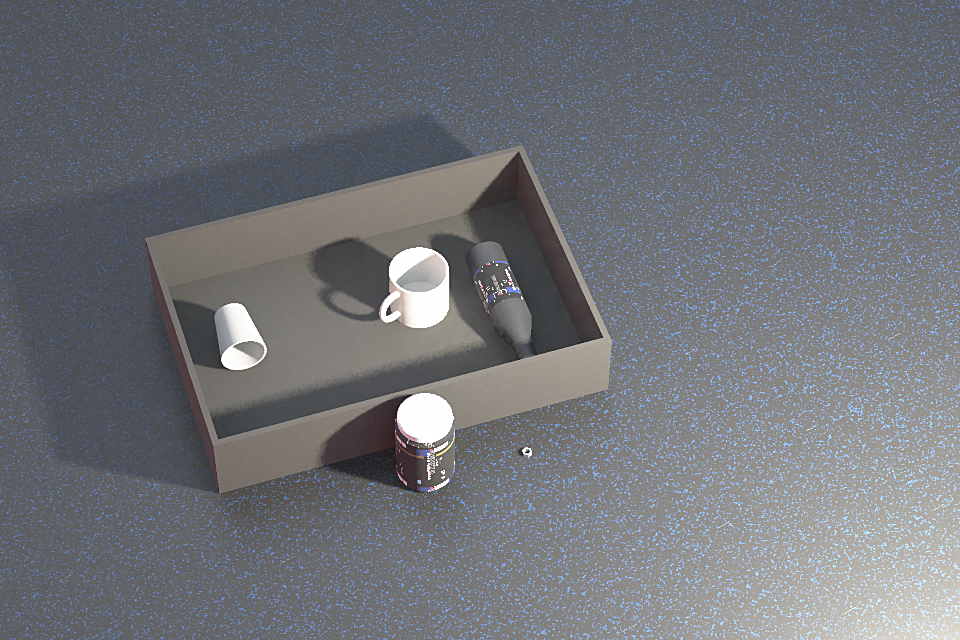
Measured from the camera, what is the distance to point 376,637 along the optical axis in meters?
3.592

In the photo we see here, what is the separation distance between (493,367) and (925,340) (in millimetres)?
684

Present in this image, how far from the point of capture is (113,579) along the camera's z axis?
364.7cm

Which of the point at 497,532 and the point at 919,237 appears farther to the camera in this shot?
the point at 919,237

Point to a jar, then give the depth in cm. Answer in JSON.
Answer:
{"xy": [425, 442], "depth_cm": 364.1}

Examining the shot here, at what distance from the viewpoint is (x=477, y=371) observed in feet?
12.221

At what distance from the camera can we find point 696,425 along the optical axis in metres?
3.816

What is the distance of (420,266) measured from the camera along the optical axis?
393.9 centimetres

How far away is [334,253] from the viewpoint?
4.007 metres

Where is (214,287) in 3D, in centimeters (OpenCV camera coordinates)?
(-40.8, -5.0, 396.4)

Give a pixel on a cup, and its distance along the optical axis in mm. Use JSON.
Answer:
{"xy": [238, 338], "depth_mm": 3819}

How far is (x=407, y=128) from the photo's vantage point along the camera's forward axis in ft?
13.681

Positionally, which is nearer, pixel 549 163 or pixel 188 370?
pixel 188 370

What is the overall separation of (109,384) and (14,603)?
0.394 meters

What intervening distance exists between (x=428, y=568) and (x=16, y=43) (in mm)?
1235

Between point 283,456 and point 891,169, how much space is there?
3.660 feet

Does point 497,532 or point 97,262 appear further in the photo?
point 97,262

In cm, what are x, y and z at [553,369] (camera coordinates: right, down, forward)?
(10.7, 7.2, 376.8)

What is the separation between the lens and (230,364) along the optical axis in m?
3.860
